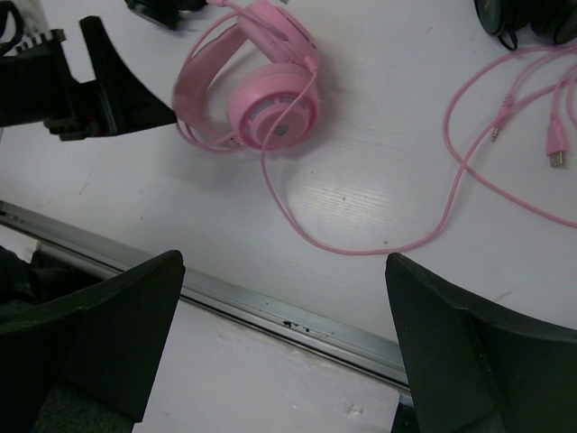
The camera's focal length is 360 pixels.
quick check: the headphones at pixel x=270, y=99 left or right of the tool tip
left
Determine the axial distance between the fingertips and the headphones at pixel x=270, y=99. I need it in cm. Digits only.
23.5
